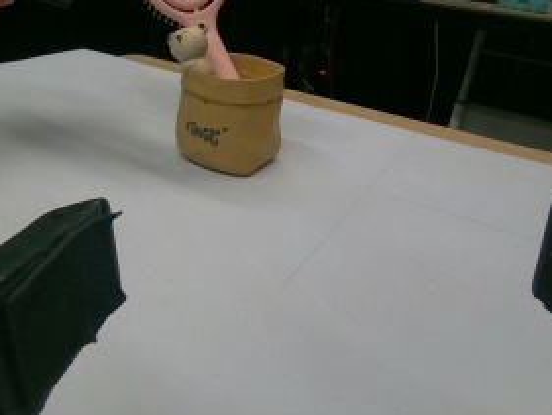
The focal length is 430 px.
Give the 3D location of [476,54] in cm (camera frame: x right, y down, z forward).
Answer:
(70.8, -54.1, 146.9)

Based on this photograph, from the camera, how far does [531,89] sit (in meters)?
1.477

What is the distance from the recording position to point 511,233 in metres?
0.286

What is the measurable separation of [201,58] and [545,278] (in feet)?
0.904

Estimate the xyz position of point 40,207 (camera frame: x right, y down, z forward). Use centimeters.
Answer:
(-15.2, 0.0, 28.1)

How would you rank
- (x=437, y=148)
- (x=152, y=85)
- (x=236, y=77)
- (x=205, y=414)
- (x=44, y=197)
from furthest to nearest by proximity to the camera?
(x=152, y=85), (x=437, y=148), (x=236, y=77), (x=44, y=197), (x=205, y=414)

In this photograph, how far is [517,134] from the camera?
1.548m

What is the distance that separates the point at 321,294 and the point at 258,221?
0.249ft

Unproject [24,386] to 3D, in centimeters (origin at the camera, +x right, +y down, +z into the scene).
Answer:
(-3.6, 2.6, 6.3)

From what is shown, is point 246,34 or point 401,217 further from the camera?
point 246,34

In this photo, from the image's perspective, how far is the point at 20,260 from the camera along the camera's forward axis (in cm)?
6.5

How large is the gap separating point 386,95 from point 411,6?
637mm

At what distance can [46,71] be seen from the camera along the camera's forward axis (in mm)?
533

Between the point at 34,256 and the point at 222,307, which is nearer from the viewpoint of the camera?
the point at 34,256

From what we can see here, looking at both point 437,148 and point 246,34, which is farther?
point 246,34

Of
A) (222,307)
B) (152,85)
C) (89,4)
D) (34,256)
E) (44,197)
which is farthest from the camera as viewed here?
(89,4)

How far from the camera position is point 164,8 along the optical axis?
309mm

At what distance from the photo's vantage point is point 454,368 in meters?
0.189

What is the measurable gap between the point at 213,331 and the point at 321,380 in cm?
5.4

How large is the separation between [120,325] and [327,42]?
1972mm

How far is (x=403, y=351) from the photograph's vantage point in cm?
19.7

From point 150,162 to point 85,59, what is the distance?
33.9cm

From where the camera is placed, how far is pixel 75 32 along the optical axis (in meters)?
1.340
